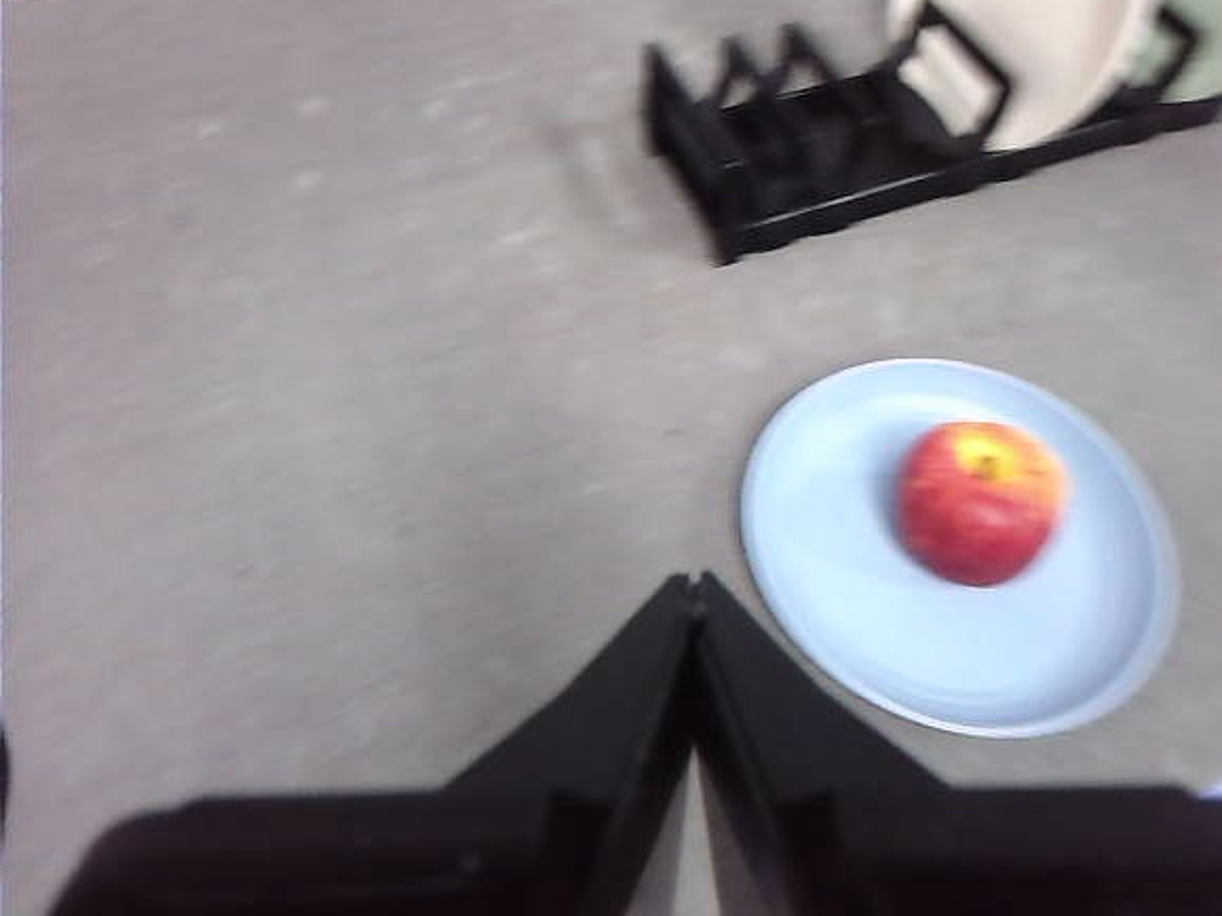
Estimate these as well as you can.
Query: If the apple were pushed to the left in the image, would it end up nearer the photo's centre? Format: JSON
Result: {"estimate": "yes"}
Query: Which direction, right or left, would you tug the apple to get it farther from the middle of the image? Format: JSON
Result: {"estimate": "right"}
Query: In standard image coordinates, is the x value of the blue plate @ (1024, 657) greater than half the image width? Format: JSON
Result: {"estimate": "yes"}
